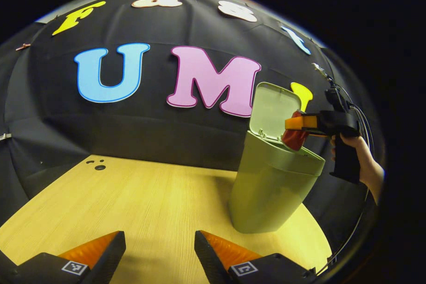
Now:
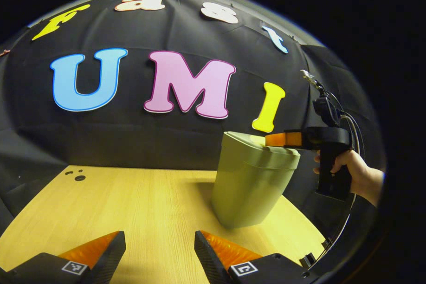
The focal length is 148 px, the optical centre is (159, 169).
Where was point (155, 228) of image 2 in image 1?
[165, 224]
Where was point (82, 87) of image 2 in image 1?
[106, 80]
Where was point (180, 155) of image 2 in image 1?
[202, 152]
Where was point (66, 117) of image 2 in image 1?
[90, 108]
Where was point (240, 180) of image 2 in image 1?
[259, 182]
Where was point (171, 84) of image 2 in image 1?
[194, 79]
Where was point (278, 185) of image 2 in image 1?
[299, 192]
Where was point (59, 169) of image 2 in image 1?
[81, 158]
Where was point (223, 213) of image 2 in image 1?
[238, 216]
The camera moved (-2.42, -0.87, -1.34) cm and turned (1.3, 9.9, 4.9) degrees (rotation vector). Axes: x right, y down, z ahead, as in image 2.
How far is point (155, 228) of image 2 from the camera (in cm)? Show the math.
Same point in image 1: (165, 224)
Lens distortion: too large to triangulate
Estimated depth ≈ 40.8 cm
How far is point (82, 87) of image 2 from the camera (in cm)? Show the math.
Same point in image 1: (106, 80)
Lens distortion: too large to triangulate
Estimated depth ≈ 45.5 cm
